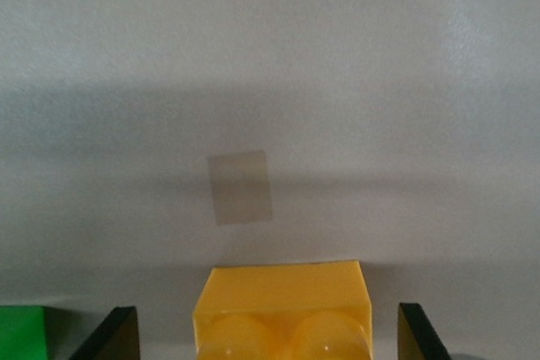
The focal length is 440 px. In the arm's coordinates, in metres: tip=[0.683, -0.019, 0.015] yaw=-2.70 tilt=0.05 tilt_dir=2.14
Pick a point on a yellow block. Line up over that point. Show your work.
Yellow block: pixel (280, 326)
Going straight down, the gripper lands at: (270, 313)
Gap right in the picture ~ 0.003 m
Gap up in the picture ~ 0.000 m
Picture right, in the arm's axes = (cos(yaw), sin(yaw)) = (cos(-2.70), sin(-2.70)) = (-0.904, -0.427)
Picture up, in the arm's axes = (-sin(yaw), cos(yaw)) = (0.427, -0.904)
Move = gap right * picture right + gap up * picture up = 0.003 * (-0.904, -0.427) + 0.000 * (0.427, -0.904) = (-0.003, -0.001) m
Goal = tip + move = (0.683, -0.019) + (-0.003, -0.001) = (0.680, -0.020) m
Distance to move = sqrt((-0.003)**2 + (-0.001)**2) = 0.003 m
Already lined up (within 0.02 m)? 0.003 < 0.02, so yes
